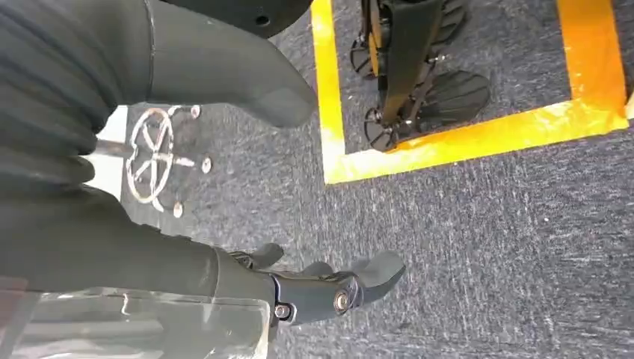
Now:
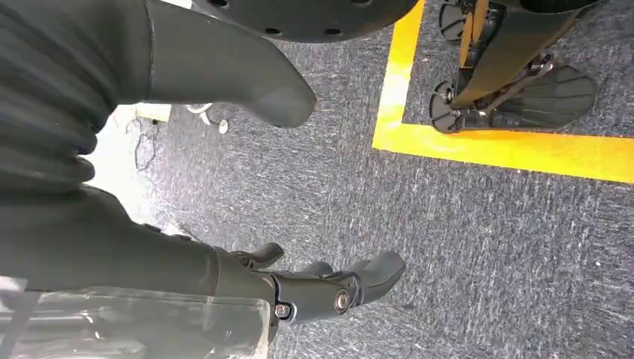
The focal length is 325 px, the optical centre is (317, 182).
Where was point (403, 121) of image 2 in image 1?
[346, 153]
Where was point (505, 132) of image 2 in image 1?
[433, 135]
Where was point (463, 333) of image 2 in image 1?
[463, 332]
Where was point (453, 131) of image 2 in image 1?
[391, 146]
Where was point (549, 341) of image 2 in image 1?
[538, 307]
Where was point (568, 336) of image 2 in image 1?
[551, 296]
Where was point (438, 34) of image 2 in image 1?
[354, 74]
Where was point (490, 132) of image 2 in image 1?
[421, 139]
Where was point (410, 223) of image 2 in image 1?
[380, 241]
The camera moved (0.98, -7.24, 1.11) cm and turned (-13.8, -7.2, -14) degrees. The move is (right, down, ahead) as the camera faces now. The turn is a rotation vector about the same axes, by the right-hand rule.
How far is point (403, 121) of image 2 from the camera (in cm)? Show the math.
Same point in image 1: (346, 153)
Lens distortion: small
Corrected for the turn = (346, 153) rotated by (13.8, 7.2, 14) degrees = (407, 84)
Shift in y = 84 - 121 = -37 px
Pixels from centre = 84 - 182 = -98 px
Depth = (focal length * move down - pixels from centre * move ahead) / shift = (325 * (-7.24) - (-98) * 1.11) / (-37) = (-2353 - (-108.78)) / (-37) = -2244.22 / (-37) = 60.7 cm
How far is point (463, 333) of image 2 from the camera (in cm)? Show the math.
Same point in image 1: (463, 332)
Lens distortion: small
Corrected for the turn = (463, 332) rotated by (13.8, 7.2, 14) degrees = (468, 285)
Shift in y = 285 - 333 = -48 px
Pixels from centre = 285 - 182 = 103 px
Depth = (focal length * move down - pixels from centre * move ahead) / shift = (325 * (-7.24) - 103 * 1.11) / (-48) = (-2353 - 114.33) / (-48) = -2467.33 / (-48) = 51.4 cm
